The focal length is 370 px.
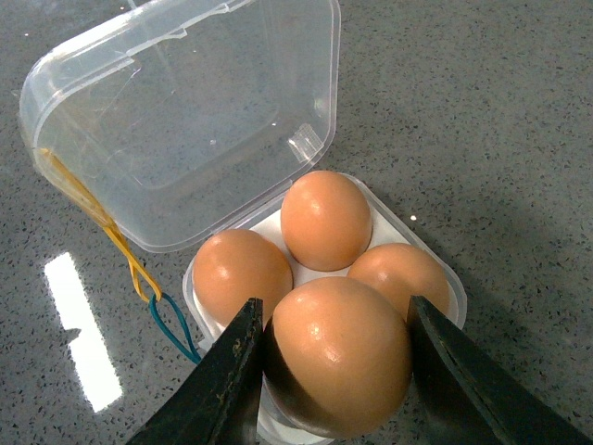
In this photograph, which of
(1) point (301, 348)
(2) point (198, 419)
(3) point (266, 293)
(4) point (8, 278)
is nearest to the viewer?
(2) point (198, 419)

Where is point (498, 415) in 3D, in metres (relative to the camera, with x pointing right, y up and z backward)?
(0.033, -0.031, -0.060)

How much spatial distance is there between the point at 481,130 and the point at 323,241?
0.507ft

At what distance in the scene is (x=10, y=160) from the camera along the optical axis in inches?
11.51

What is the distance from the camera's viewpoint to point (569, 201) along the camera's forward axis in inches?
8.00

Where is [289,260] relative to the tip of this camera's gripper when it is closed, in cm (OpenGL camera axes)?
(-1.1, 0.7, -6.9)

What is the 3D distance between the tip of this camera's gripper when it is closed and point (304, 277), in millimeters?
66

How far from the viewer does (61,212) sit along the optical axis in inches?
10.09

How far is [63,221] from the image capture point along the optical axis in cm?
25.2

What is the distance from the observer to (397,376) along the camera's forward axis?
0.085 m

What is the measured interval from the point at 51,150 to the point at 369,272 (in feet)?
0.349

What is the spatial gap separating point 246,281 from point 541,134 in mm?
208

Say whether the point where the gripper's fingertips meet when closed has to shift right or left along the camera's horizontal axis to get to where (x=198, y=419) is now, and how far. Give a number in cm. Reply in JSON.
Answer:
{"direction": "left", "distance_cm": 2.4}

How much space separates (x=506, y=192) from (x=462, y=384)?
0.176 metres

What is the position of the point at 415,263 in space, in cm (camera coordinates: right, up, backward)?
(4.2, -1.3, -13.2)

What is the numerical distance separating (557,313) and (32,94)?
0.727 feet

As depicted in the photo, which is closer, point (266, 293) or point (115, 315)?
point (266, 293)

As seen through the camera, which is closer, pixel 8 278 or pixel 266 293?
pixel 266 293

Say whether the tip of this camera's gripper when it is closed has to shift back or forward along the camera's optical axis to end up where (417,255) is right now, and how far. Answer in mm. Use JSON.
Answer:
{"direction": "forward", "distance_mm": 35}

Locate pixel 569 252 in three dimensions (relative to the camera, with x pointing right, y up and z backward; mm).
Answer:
(141, -13, -189)

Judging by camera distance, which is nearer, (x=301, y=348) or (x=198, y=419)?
(x=198, y=419)

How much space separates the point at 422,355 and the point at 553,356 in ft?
0.403

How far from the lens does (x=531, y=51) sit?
267 mm

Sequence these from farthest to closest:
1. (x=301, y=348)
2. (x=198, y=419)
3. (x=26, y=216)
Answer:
(x=26, y=216) → (x=301, y=348) → (x=198, y=419)

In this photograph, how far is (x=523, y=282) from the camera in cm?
18.5

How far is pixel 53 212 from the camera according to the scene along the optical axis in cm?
25.8

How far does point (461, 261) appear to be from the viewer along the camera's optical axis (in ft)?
0.639
